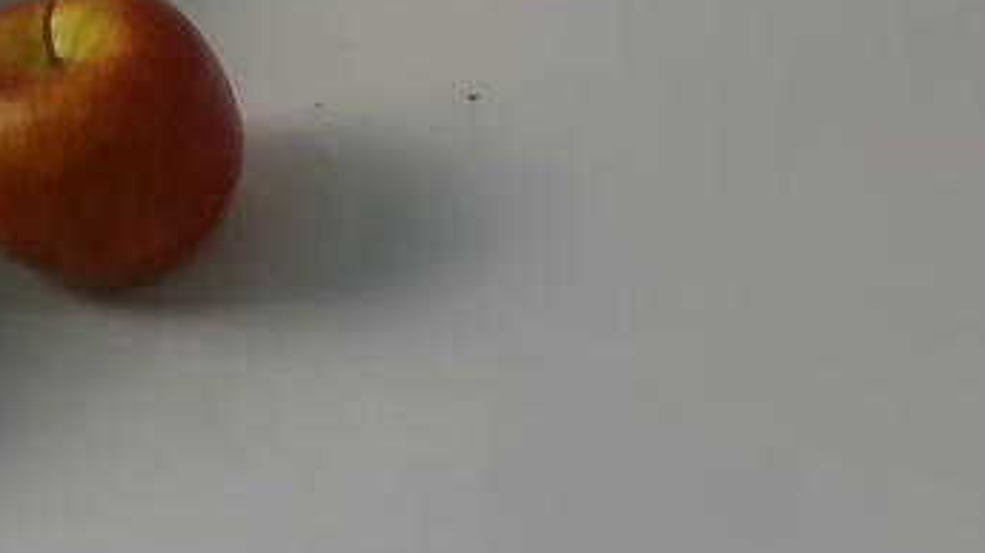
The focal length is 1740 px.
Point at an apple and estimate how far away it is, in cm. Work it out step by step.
Location: (87, 127)
Endpoints: (16, 7), (168, 273)
Size in the image = √((168 - 16)² + (273 - 7)²) = 306 px
Physical size ≈ 8.4 cm
Depth = focal length × physical size / size in the image = 1740 × 8.4 / 306 = 47.8 cm
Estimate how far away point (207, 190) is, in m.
0.499
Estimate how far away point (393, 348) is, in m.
0.485
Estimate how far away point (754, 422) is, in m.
0.465
